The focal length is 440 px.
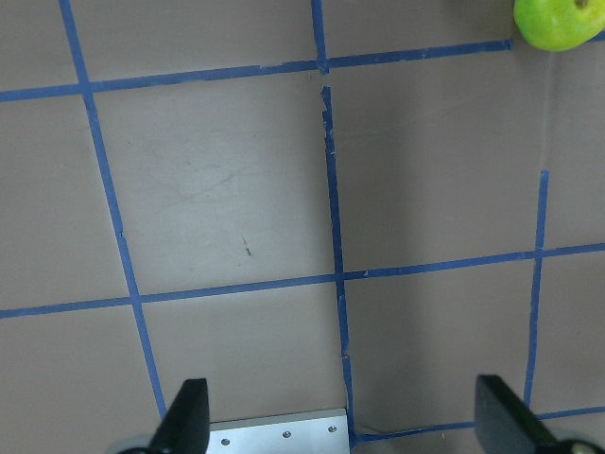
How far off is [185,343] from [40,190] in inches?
9.33

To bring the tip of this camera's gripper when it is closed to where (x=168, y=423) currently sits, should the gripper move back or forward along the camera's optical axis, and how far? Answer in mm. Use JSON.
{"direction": "back", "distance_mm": 43}

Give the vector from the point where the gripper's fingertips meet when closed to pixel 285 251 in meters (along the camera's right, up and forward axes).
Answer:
(-0.035, 0.032, 0.343)

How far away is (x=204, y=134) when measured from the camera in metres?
0.46

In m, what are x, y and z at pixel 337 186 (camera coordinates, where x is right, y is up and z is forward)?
(0.035, 0.046, 0.483)

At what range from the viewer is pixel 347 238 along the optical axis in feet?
1.65

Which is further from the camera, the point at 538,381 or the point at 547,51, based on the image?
the point at 538,381

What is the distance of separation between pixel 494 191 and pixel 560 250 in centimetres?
11.6

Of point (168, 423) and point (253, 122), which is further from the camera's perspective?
point (253, 122)

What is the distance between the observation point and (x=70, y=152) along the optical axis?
45.5 cm

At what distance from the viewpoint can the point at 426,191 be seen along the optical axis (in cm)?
49.0

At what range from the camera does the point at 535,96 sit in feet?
1.52

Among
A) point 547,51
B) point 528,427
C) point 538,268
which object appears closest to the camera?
point 528,427

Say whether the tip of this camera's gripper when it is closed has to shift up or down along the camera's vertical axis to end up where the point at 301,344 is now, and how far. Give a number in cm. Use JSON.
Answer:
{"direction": "down", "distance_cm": 8.7}

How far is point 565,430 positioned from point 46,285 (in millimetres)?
704

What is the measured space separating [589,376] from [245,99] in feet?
1.87

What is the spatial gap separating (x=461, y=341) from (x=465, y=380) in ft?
0.20

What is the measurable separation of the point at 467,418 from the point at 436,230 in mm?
281

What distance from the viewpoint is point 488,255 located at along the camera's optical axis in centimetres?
51.9

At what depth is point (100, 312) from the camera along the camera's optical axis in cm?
51.5

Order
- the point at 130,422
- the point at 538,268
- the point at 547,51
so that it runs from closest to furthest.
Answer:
the point at 547,51, the point at 538,268, the point at 130,422

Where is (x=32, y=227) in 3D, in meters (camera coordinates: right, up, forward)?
(-0.298, 0.001, 0.478)

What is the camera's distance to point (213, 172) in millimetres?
470

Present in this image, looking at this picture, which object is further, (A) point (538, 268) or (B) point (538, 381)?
(B) point (538, 381)

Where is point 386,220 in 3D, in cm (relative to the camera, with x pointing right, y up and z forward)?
(9.2, 0.9, 49.8)

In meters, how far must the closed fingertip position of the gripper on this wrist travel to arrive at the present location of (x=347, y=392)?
0.44

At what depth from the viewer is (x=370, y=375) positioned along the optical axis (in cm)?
56.4
